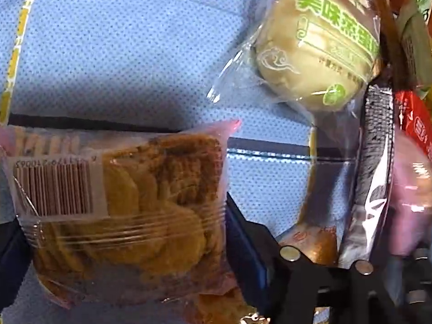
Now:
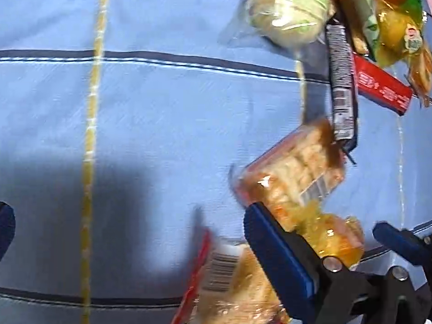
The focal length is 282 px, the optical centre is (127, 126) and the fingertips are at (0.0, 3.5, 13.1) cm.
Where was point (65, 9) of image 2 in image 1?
out of view
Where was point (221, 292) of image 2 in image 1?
out of view
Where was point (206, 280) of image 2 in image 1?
out of view
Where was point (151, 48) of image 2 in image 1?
[82, 110]
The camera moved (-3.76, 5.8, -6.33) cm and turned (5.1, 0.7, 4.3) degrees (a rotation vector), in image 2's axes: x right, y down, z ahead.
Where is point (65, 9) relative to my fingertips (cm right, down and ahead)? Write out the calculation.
Same point in image 1: out of view, so can't triangulate
Depth ≈ 18.6 cm
Right of the camera ≈ -4.4 cm
Down from the camera ≈ -8.4 cm
From the fingertips = (right, down, depth) - fingertips = (-4.4, -8.4, 18.6) - (0.0, 3.5, 13.1) = (-4.4, -11.9, 5.5) cm
Between the fingers? no
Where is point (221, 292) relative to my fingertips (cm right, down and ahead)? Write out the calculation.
Same point in image 1: out of view, so can't triangulate
Depth ≈ 15.0 cm
Right of the camera ≈ 6.0 cm
Down from the camera ≈ 10.6 cm
From the fingertips = (right, down, depth) - fingertips = (6.0, 10.6, 15.0) - (0.0, 3.5, 13.1) = (6.0, 7.1, 1.9) cm
Between the fingers? no
